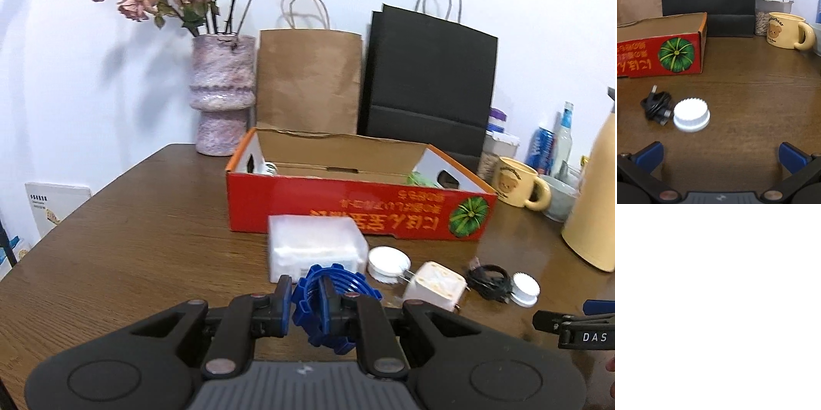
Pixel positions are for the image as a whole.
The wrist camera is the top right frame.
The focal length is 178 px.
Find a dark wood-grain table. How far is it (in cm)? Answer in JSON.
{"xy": [757, 81], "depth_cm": 26.9}
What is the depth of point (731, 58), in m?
0.341
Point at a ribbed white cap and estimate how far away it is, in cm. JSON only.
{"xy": [691, 115], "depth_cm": 18.4}
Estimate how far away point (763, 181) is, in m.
0.139
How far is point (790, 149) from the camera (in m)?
0.113
